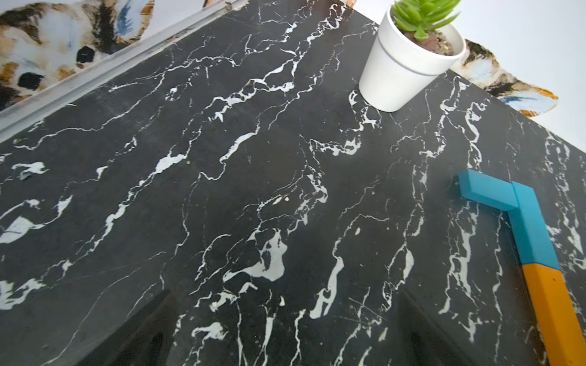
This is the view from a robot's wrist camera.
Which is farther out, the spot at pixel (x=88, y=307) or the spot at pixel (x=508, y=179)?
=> The spot at pixel (x=508, y=179) is more distant.
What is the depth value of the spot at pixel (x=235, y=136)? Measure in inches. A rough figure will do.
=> Its depth is about 9 in.
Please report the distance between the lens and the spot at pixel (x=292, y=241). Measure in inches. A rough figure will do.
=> Roughly 8 in from the viewpoint.
